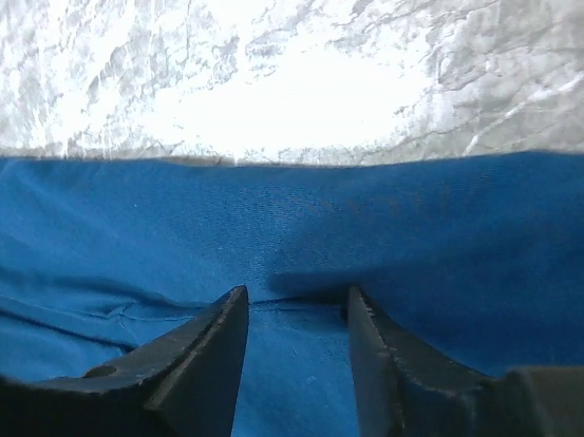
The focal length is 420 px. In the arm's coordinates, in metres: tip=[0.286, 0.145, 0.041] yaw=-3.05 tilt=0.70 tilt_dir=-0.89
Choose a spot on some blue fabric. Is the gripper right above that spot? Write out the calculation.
Blue fabric: pixel (504, 257)
Where the gripper would land: (310, 287)
Offset right in the picture ≈ 0.065 m
Offset up in the picture ≈ 0.021 m
Picture right, in the arm's axes = (cos(yaw), sin(yaw)) = (cos(-3.05), sin(-3.05)) = (-0.996, -0.091)
Picture up, in the arm's axes = (-sin(yaw), cos(yaw)) = (0.091, -0.996)
Move = offset right · picture right + offset up · picture up = 0.065 · (-0.996, -0.091) + 0.021 · (0.091, -0.996) = (-0.063, -0.027) m
Target = tip + move = (0.286, 0.145) + (-0.063, -0.027) = (0.223, 0.118) m
Length of the move = √((-0.063)² + (-0.027)²) = 0.069 m
Lined up (within 0.02 m)? 0.069 ≥ 0.02, so no
